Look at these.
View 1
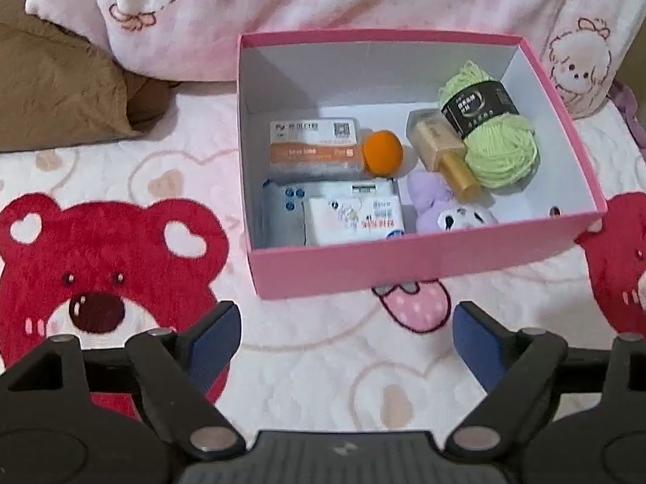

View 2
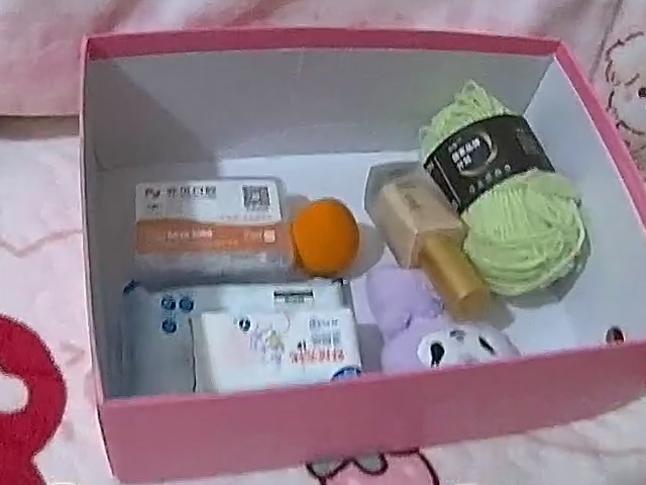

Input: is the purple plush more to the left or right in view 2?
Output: Right
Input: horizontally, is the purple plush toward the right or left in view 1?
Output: Right
